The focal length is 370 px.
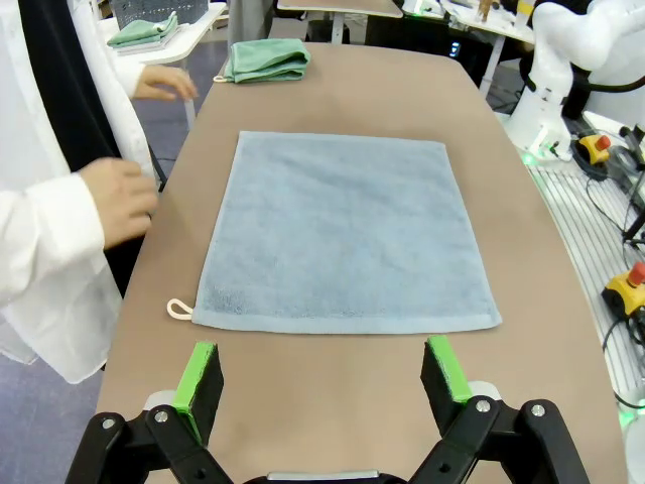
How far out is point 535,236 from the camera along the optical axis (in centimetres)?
47.9

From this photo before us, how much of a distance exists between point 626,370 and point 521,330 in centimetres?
36.7

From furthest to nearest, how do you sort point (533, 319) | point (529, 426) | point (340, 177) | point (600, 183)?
point (600, 183) → point (340, 177) → point (533, 319) → point (529, 426)

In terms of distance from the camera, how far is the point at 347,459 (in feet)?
0.967

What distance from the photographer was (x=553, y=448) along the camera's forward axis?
70mm

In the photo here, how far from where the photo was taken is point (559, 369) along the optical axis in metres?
0.353

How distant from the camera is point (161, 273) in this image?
0.406 m

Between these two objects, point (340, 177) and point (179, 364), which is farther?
point (340, 177)

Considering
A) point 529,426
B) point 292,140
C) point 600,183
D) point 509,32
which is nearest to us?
point 529,426

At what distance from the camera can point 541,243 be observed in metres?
0.472

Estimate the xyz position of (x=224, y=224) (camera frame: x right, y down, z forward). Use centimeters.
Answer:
(-12.4, -3.1, 45.5)

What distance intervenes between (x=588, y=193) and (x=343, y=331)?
2.734ft

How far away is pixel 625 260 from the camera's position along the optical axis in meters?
0.651

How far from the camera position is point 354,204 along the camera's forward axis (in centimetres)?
49.1

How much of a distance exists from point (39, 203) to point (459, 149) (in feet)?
1.995

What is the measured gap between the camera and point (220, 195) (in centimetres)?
49.0

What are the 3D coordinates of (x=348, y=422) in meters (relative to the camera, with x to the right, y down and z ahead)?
(0.025, 0.164, 0.317)

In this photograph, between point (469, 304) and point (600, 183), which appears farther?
point (600, 183)

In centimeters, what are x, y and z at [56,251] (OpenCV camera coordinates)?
(-22.4, 0.3, 25.2)

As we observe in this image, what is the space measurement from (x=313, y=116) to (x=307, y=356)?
433 mm

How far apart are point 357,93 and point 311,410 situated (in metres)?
0.595

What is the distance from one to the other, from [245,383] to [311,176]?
30.5 centimetres

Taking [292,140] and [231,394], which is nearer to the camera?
[231,394]
